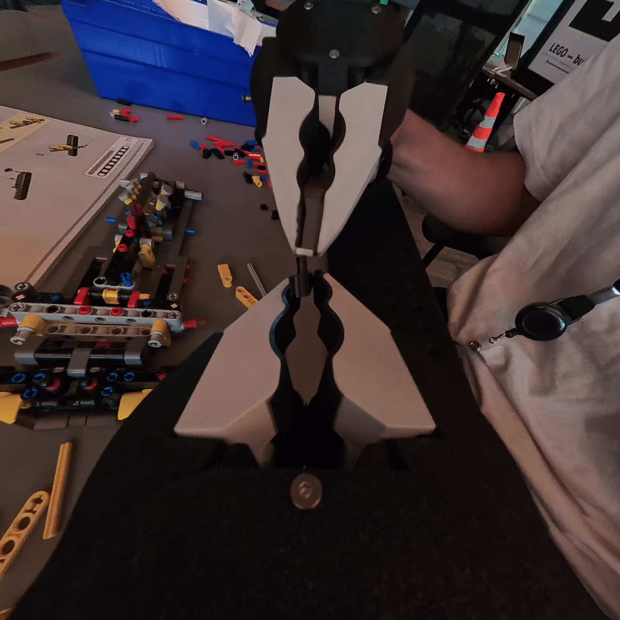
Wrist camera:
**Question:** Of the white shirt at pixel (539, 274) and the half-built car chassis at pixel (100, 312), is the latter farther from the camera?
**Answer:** No

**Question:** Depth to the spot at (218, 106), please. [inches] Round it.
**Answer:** 16 inches

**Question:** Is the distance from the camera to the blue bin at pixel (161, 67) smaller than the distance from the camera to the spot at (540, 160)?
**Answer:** No

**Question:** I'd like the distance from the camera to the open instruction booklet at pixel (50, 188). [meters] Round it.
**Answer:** 0.24 meters

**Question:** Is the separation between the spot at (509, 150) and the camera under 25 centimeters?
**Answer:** No

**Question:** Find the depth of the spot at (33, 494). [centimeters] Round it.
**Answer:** 12 centimeters

